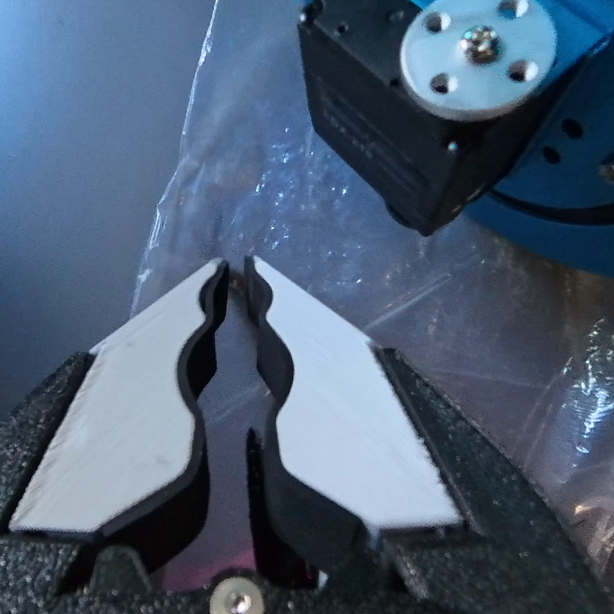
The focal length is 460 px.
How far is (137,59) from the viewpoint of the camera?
151 mm

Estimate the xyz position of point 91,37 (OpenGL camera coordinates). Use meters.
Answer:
(-0.076, 0.093, -0.150)

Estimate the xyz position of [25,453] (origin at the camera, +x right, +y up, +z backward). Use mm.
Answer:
(-45, -23, -67)

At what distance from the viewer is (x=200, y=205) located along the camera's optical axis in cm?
15.3

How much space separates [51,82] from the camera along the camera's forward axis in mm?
149

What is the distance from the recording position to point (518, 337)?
6.27 inches

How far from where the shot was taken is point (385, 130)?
86 mm

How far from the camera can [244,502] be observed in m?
0.154

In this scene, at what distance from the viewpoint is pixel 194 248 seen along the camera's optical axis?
0.153 meters

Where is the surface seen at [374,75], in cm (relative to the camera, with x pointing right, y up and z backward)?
(1.0, 3.7, -7.7)

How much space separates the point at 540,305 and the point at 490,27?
0.357 ft

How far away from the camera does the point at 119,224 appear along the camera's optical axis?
0.496ft

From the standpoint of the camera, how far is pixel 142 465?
6.8 cm
